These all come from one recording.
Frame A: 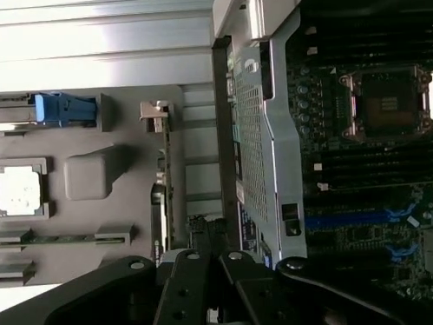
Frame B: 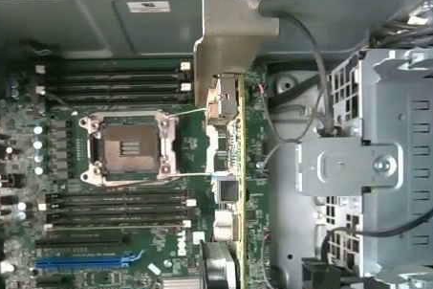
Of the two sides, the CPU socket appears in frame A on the right.
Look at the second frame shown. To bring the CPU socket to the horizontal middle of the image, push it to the right.
